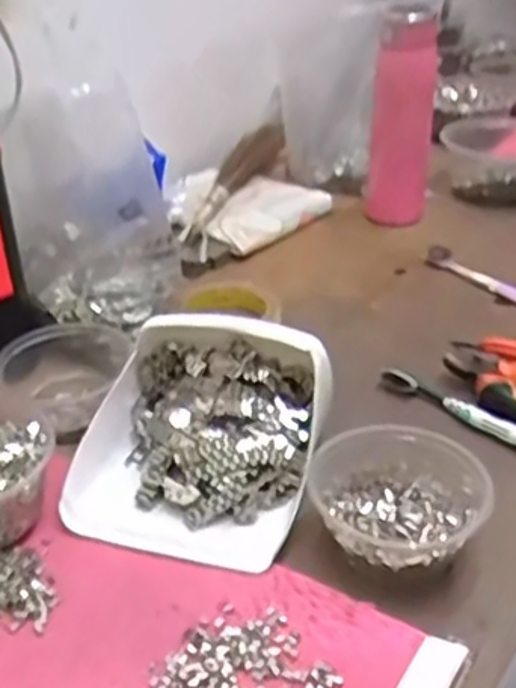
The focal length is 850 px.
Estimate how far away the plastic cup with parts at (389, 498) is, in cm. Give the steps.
Opposite edges: (308, 494), (495, 494)
Real size ≈ 11.6 cm
Size in the image = 495 − 308 = 187 px
Distance from the camera = focal length × real size / size in the image = 850 × 11.6 / 187 = 52.7 cm
